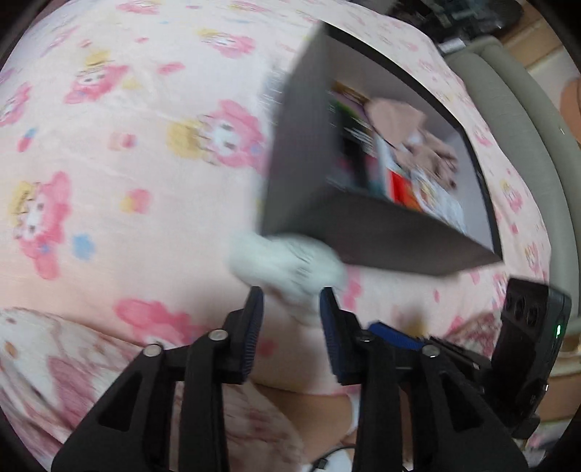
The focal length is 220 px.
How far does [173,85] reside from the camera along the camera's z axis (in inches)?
6.85

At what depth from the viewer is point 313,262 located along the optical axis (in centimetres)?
14.0

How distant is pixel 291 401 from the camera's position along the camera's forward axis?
0.16 meters

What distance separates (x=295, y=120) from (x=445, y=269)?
25.4 cm

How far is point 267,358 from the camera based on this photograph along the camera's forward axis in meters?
0.17

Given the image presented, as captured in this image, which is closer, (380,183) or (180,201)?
(180,201)

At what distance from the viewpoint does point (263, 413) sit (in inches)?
4.86

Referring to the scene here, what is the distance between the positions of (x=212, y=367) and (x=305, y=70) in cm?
22.5

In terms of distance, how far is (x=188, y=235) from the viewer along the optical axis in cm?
15.7

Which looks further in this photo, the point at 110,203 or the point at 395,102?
the point at 395,102

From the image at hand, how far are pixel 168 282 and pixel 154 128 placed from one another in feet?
0.45

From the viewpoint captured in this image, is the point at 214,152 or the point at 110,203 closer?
the point at 110,203

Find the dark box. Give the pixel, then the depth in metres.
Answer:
[363, 232], 0.139 metres

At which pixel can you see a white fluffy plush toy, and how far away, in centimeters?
[287,269], 13.7 centimeters

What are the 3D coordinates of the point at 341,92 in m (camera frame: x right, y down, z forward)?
(0.066, -0.183, 0.234)

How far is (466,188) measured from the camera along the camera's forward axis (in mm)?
266

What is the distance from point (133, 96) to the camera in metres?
0.15

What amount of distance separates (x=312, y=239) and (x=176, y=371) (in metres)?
0.11

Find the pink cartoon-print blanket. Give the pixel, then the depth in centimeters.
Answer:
(127, 163), 14.3 centimeters

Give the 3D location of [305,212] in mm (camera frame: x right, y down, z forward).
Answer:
(9, -13, 116)
